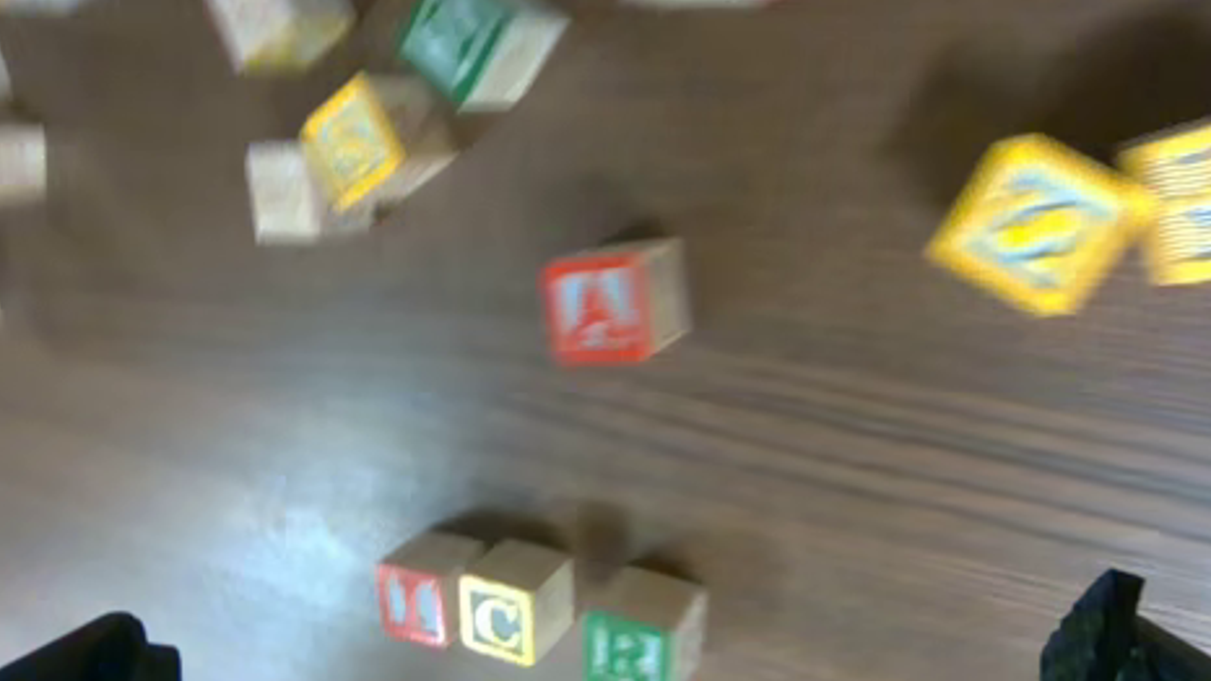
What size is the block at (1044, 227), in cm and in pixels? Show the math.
Actual span ≈ 3.4 cm
Endpoints: (967, 185), (1111, 264)
Span in the image = √((1111 - 967)² + (264 - 185)²) = 164 px
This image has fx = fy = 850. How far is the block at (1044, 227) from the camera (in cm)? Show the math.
Depth = focal length × actual span / span in the image = 850 × 3.4 / 164 = 17.6 cm
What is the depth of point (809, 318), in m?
0.245
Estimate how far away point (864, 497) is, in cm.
25.1
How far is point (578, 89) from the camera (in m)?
0.260
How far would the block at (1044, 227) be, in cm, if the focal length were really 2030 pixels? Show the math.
Depth = focal length × actual span / span in the image = 2030 × 3.4 / 164 = 42.1 cm
